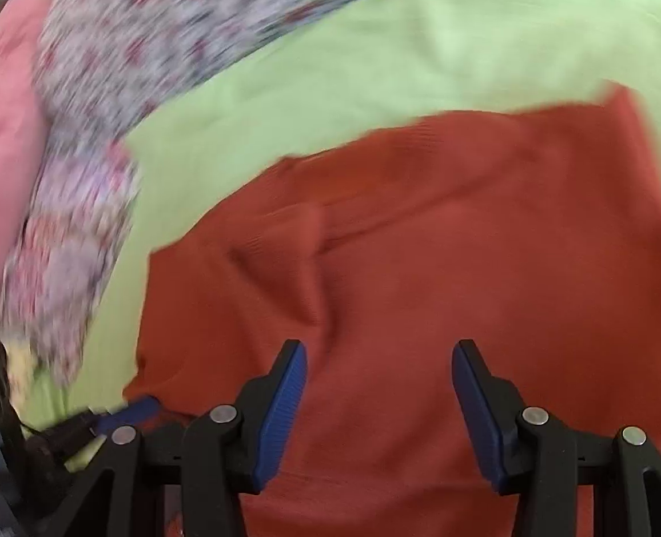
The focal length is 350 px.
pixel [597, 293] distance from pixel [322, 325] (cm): 17.4
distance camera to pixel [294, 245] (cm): 26.7
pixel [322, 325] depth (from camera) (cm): 24.1
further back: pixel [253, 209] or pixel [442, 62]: pixel [253, 209]
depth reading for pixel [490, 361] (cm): 17.2
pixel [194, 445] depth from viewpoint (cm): 7.0
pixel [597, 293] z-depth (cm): 14.1
